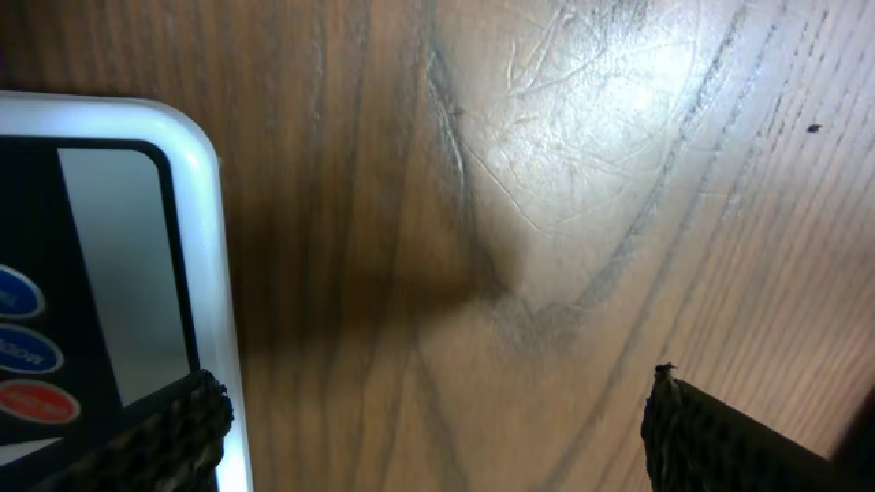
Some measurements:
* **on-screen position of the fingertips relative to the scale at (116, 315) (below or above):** below
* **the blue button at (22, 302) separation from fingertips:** 0.084 m
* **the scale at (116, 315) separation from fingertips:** 0.069 m
